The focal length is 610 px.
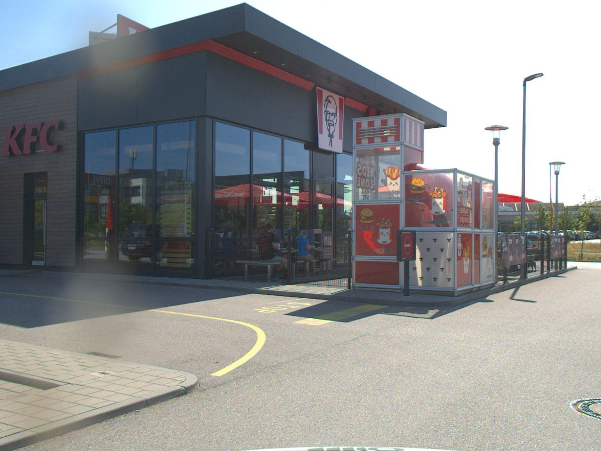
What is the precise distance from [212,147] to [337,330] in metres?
8.70

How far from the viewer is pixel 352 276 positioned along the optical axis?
45.0 ft

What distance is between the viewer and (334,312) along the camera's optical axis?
35.0 ft

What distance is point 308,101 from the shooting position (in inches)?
786

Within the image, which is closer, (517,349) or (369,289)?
(517,349)

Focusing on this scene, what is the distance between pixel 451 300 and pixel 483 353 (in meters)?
4.44

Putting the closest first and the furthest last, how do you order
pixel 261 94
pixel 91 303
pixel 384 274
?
pixel 91 303 < pixel 384 274 < pixel 261 94

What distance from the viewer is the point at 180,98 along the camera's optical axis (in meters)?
16.4

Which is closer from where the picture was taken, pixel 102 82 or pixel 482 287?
pixel 482 287

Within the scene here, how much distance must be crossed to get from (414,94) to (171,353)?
18.7 meters

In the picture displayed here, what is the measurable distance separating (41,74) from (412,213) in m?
12.8

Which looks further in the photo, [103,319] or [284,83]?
[284,83]

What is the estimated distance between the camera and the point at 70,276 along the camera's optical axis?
17.4 m

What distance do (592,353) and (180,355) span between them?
5.11 meters

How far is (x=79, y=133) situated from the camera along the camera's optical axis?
1866 cm

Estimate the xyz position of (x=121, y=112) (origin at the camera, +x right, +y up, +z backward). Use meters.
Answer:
(-5.18, 3.11, -17.71)

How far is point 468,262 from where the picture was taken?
1309 cm

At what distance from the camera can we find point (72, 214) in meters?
18.7

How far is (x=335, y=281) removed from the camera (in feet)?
51.2

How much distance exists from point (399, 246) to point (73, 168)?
11.1 metres

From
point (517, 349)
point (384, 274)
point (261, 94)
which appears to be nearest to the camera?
point (517, 349)

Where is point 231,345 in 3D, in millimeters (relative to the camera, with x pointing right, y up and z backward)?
(-885, -1468, -7806)

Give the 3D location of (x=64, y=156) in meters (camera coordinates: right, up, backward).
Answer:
(-7.29, 2.02, -19.00)
